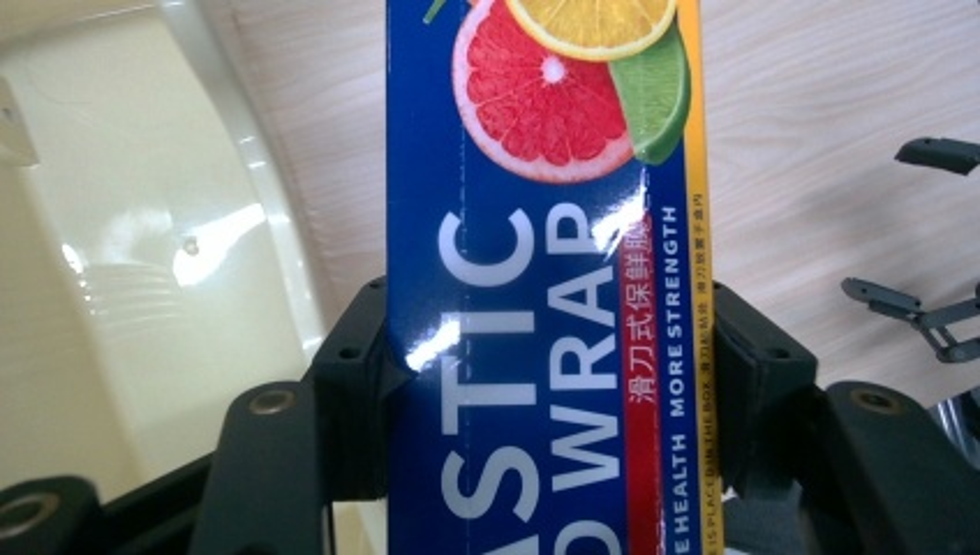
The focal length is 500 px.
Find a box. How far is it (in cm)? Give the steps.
Position in the image: (555, 449)
Edges: (390, 277), (711, 275)
Apparent size = √((711 − 390)² + (277 − 275)²) = 321 px
Physical size ≈ 5.2 cm
Distance from the camera = focal length × physical size ÷ apparent size = 500 × 5.2 ÷ 321 = 8.1 cm
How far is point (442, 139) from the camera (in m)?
0.082
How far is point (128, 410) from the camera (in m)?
0.297
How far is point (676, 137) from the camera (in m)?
0.082
